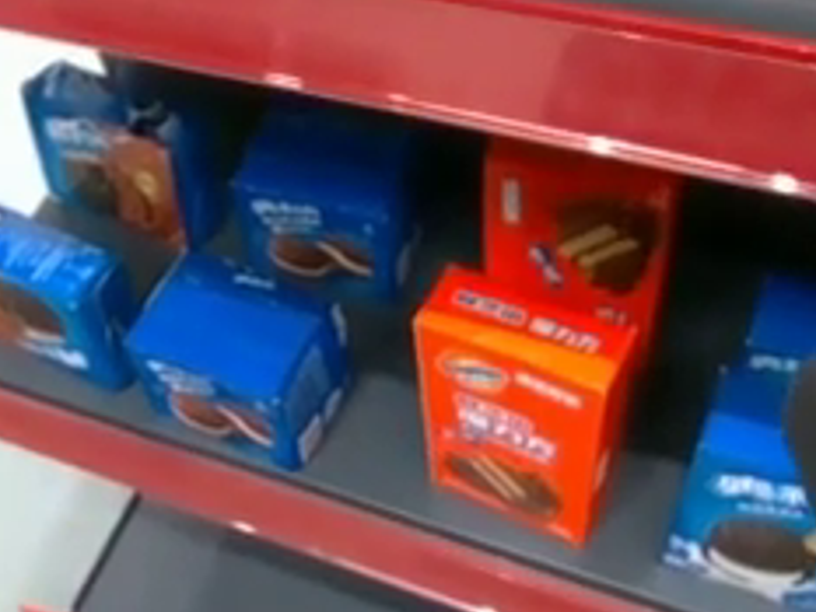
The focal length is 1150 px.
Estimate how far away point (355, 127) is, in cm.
75.3
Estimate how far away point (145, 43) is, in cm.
39.3
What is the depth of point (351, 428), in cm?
74.9
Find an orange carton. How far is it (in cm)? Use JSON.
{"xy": [579, 208], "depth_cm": 62.4}
